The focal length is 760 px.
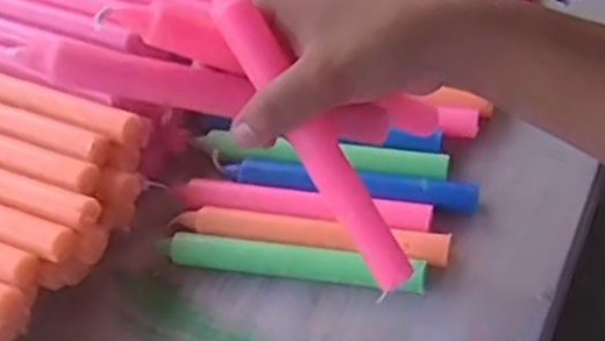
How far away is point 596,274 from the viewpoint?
1.13m

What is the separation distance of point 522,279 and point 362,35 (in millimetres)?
192

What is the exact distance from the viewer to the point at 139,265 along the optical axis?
0.49 m

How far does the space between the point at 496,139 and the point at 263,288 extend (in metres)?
0.18

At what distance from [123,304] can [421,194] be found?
0.618 feet

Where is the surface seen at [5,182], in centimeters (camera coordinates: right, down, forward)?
(-15.8, 0.8, 45.7)

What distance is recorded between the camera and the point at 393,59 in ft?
1.15

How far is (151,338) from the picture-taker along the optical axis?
0.46 metres

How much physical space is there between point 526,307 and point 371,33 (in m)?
0.20

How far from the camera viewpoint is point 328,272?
17.72 inches

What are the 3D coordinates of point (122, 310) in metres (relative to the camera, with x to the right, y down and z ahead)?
(-0.102, 0.083, 0.474)

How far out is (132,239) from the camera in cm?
49.9

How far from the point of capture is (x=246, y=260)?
0.46 meters

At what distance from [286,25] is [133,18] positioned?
6.4 centimetres

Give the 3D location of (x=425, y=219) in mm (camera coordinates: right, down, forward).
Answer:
(76, 30, 459)

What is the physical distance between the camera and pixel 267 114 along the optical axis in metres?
0.34

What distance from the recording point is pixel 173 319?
0.46 meters
